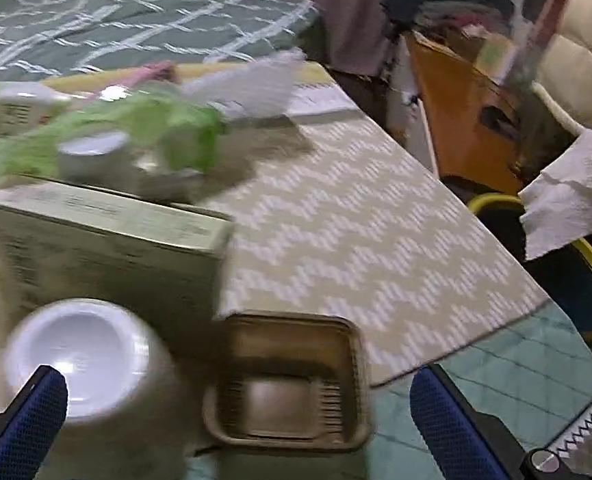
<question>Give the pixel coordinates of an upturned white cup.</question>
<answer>column 93, row 408</answer>
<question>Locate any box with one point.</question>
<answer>column 106, row 251</answer>
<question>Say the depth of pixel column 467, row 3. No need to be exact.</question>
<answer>The depth at pixel column 467, row 3 is 199 cm.</answer>
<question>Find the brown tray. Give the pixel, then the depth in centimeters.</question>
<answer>column 287, row 393, 20 cm</answer>
